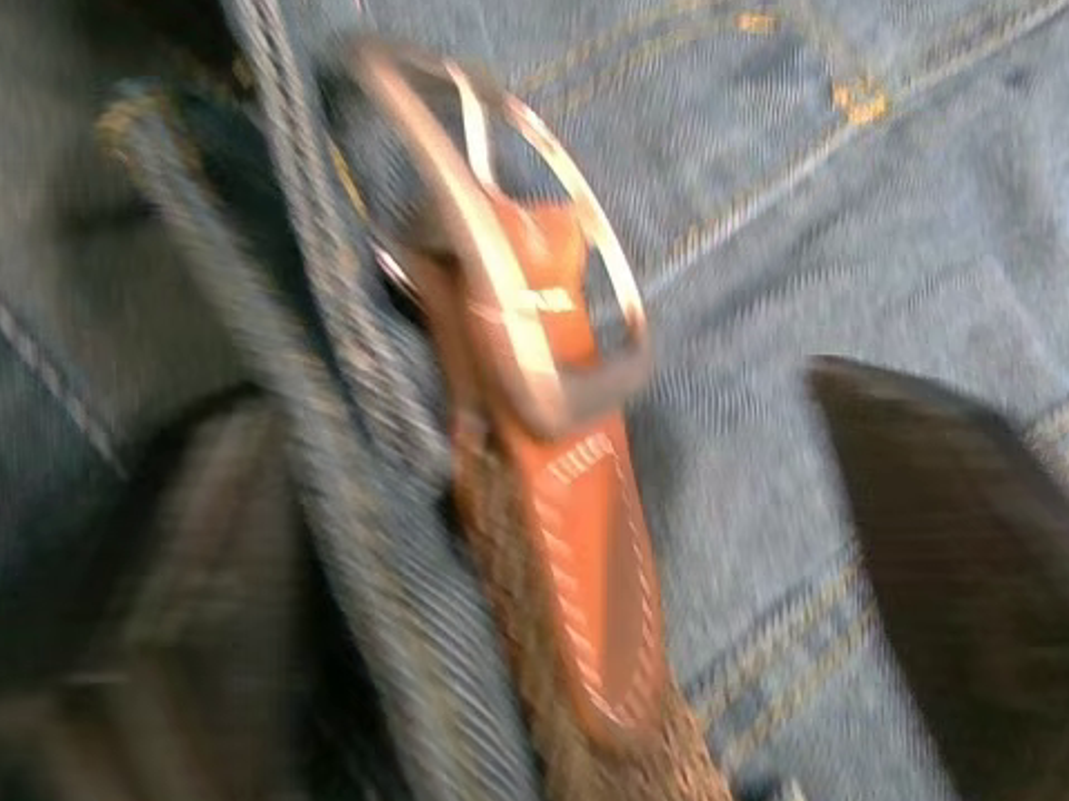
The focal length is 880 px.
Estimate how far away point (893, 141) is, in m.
0.182
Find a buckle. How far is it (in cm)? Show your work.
Pixel: (554, 398)
Edges: (419, 50), (609, 409)
Span in the image = sqrt((609 - 419)**2 + (409 - 50)**2) = 406 px
Physical span ~ 4.4 cm
Distance = focal length * physical span / span in the image = 880 * 4.4 / 406 = 9.5 cm
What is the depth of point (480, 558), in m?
0.085
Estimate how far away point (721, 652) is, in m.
0.120
